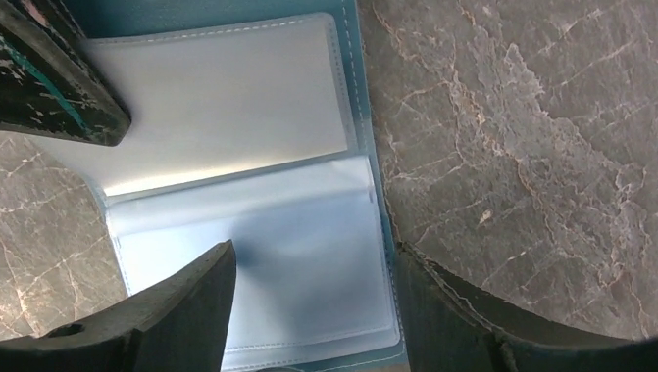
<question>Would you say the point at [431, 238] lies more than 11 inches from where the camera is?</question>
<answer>No</answer>
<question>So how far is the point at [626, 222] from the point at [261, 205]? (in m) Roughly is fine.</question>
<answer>About 0.13 metres</answer>
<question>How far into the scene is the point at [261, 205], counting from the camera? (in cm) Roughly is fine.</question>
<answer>About 15 centimetres</answer>
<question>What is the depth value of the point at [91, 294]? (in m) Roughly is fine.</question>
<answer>About 0.16 metres</answer>
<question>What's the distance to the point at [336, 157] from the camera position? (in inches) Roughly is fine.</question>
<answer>About 6 inches</answer>
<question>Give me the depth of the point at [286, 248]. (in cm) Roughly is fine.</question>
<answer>About 15 centimetres</answer>
